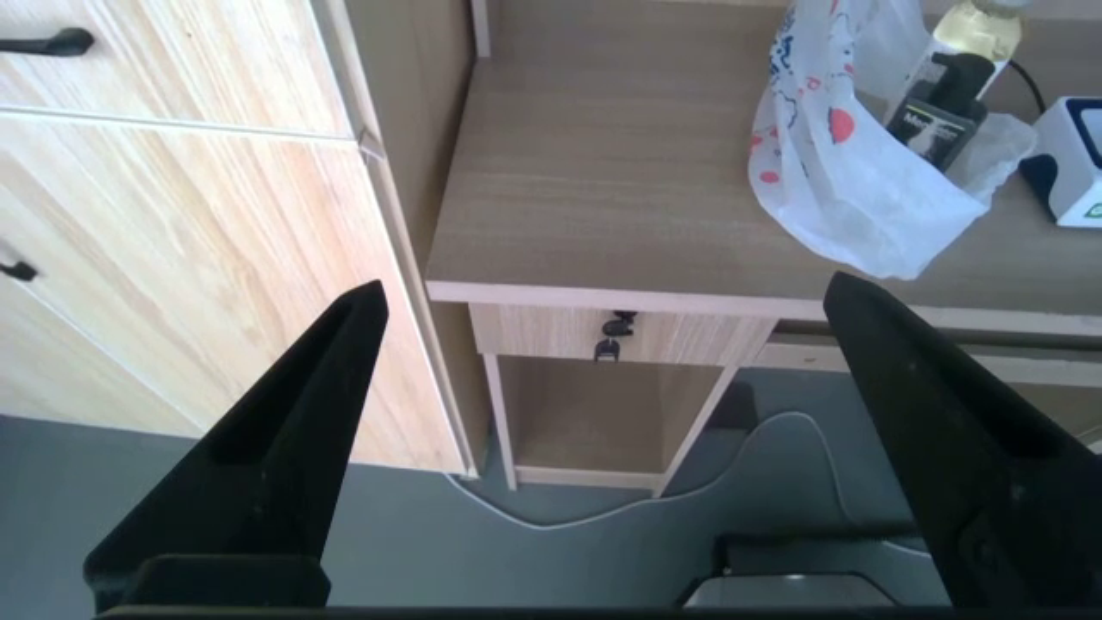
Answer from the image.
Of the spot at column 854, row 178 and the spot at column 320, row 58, the spot at column 854, row 178 is lower.
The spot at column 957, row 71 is 124 mm above the table.
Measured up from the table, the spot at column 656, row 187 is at 0 mm.
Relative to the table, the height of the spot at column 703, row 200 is 0 mm.
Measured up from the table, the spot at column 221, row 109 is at 123 mm.
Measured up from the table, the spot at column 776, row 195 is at 42 mm.
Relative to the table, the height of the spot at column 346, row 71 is 152 mm.
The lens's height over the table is 372 mm.
